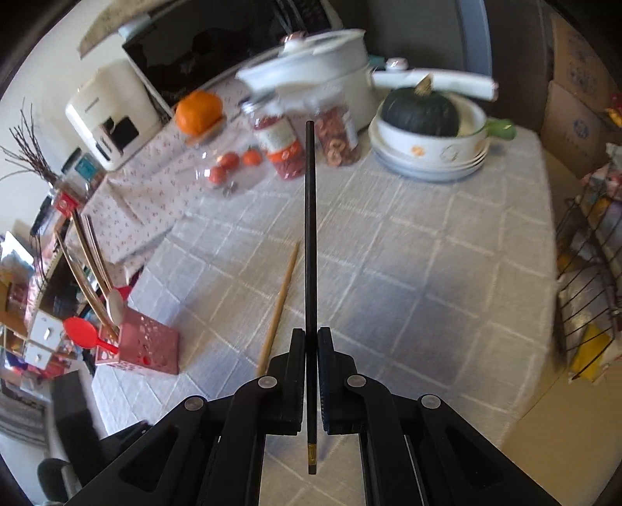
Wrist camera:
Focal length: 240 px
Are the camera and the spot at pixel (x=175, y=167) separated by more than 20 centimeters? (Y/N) Y
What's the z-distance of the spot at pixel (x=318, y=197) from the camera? 32.2 centimeters or so.
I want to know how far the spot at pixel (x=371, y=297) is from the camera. About 23.5 centimeters.
